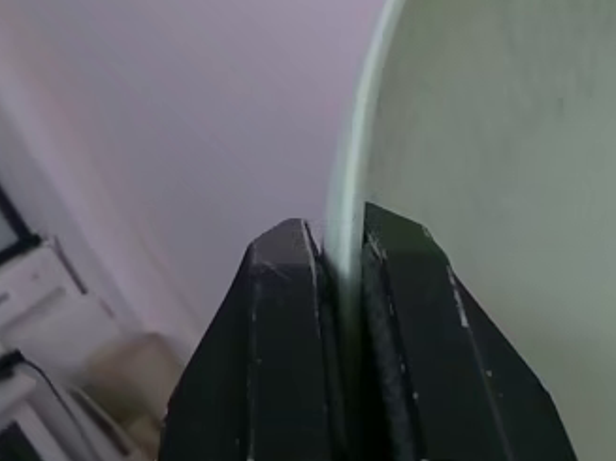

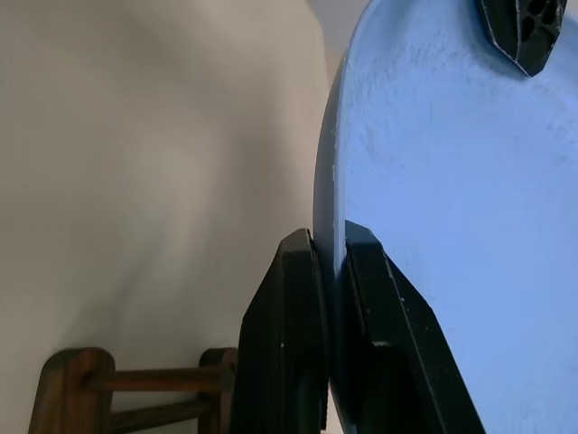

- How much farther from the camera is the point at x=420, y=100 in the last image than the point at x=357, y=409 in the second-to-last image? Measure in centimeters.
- 4.7 cm
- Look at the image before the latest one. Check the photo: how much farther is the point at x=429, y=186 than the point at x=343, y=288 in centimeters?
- about 3.9 cm
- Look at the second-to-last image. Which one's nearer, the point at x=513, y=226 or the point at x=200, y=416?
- the point at x=200, y=416
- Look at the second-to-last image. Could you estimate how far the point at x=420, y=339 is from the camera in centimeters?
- about 7.1 cm
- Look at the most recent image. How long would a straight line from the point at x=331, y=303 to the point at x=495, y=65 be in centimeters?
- about 12.7 cm
